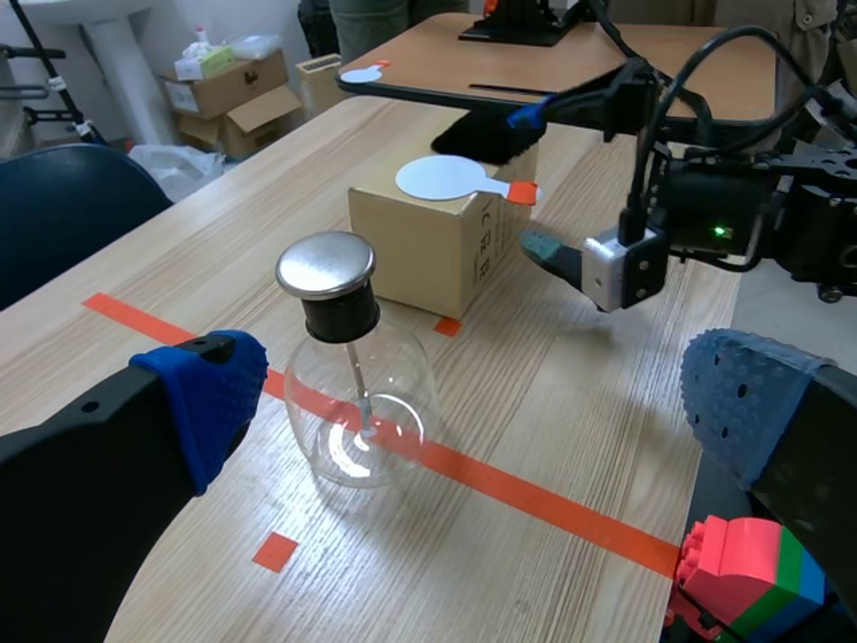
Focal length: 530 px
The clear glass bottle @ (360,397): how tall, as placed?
152 millimeters.

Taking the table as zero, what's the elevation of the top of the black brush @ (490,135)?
111 millimeters.

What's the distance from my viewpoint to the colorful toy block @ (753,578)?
247 millimeters.

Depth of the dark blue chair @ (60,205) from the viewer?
563 millimeters.

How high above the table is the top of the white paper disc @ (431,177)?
104 millimeters.

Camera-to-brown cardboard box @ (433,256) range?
410 millimeters.

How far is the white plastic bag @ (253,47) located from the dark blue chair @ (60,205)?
1874 millimeters.

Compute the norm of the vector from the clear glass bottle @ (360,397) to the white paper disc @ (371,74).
741 millimeters.

